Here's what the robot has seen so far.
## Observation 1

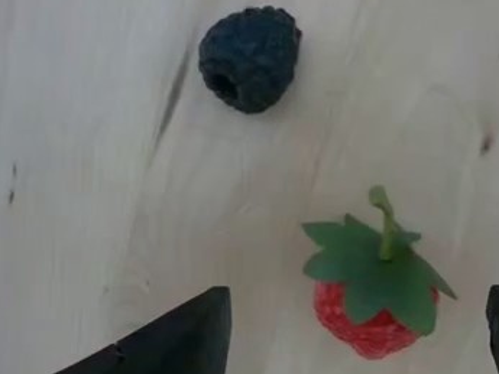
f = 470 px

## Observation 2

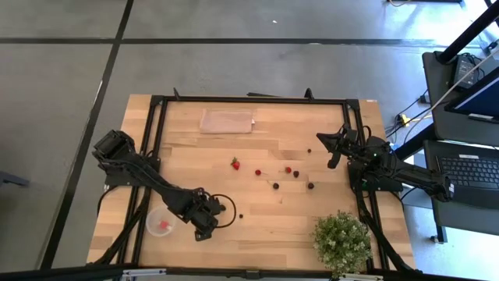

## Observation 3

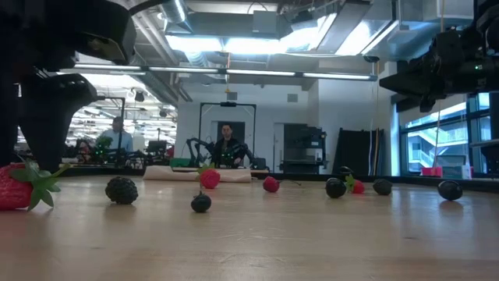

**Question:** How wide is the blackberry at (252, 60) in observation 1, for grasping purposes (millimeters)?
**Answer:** 29 mm

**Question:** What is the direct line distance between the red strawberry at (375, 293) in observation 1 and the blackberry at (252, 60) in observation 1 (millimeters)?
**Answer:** 65 mm

